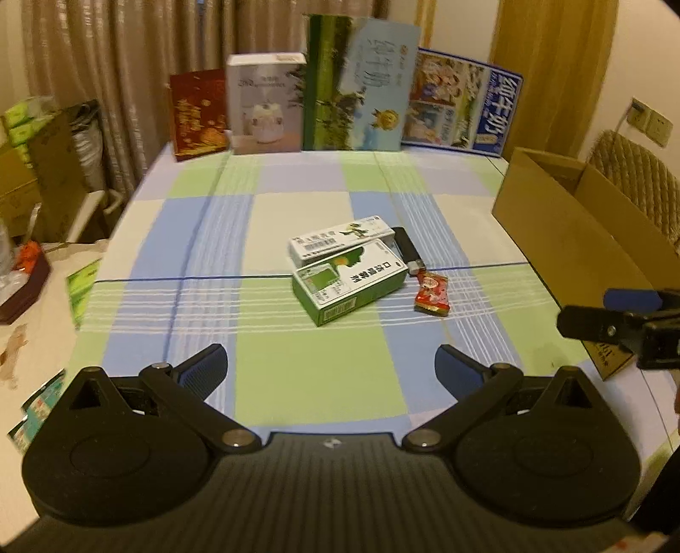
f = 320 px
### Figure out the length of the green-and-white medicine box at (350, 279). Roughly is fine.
about 5 in

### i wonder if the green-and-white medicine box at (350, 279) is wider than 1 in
yes

